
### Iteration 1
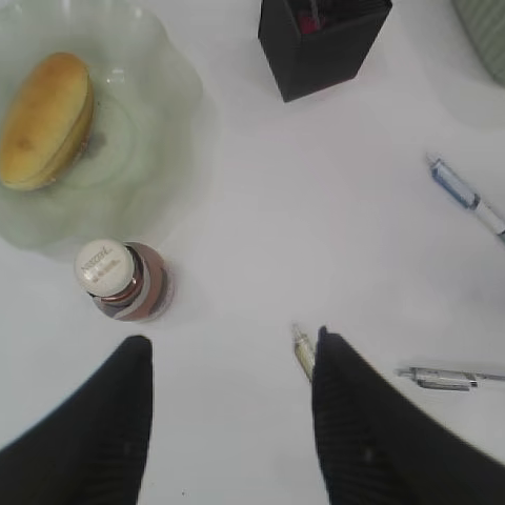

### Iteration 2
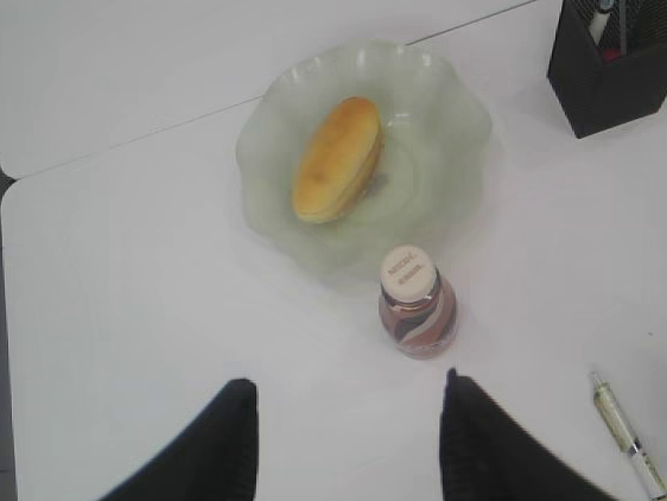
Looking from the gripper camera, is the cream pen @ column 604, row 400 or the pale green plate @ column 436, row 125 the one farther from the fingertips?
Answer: pale green plate
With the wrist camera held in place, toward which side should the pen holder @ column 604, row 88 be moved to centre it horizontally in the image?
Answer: left
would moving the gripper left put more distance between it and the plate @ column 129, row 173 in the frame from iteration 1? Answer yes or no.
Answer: no
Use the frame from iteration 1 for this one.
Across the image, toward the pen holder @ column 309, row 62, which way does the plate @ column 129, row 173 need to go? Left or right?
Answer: right
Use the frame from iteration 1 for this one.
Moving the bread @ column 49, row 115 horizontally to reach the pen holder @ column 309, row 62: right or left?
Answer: right
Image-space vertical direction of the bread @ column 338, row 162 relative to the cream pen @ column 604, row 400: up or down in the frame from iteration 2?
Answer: up
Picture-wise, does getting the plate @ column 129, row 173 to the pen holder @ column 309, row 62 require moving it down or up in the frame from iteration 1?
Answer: up
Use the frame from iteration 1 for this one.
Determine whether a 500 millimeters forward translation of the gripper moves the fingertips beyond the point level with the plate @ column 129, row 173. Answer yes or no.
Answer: yes
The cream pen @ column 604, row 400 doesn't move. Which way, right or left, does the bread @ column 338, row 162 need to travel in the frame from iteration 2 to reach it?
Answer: right
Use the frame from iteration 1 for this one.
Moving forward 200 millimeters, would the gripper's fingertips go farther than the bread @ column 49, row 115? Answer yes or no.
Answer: no
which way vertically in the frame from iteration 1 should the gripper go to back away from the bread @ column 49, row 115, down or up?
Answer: down
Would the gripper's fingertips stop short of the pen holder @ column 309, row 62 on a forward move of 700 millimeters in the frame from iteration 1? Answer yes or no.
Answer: no
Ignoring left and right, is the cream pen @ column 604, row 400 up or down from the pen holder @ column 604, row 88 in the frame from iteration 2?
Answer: down
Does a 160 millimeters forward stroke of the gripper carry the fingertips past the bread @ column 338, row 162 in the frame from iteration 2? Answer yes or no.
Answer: no
